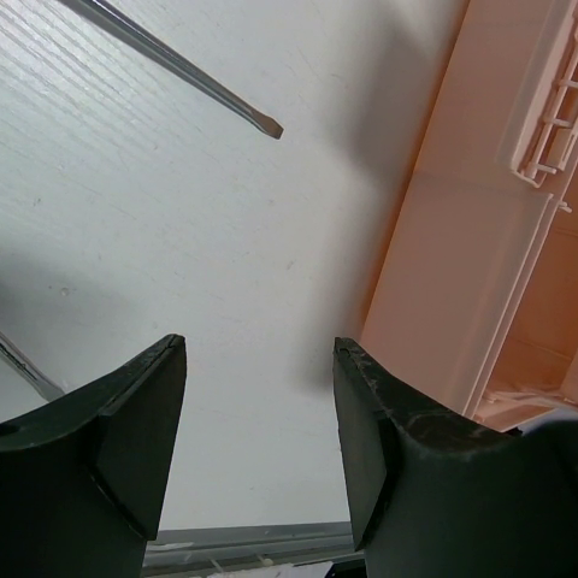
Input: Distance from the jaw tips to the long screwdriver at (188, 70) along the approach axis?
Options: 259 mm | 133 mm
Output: 133 mm
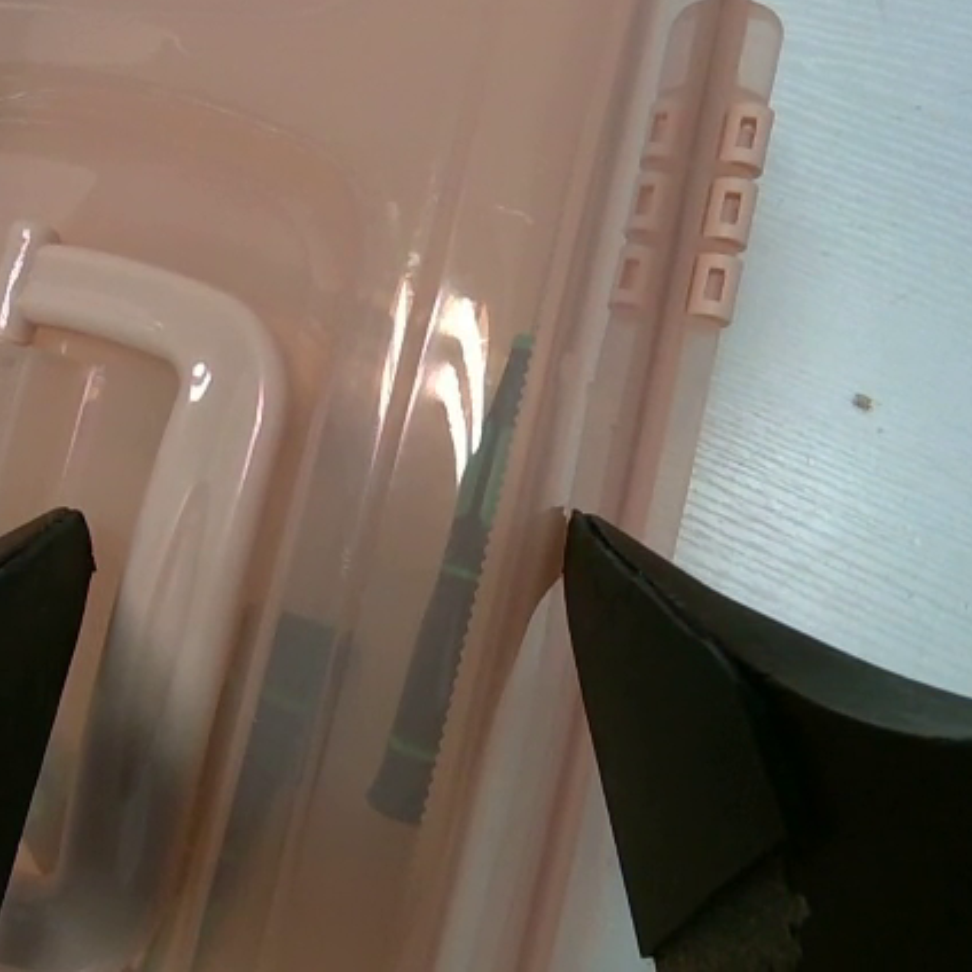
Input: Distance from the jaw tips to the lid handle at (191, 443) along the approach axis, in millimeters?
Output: 7 mm
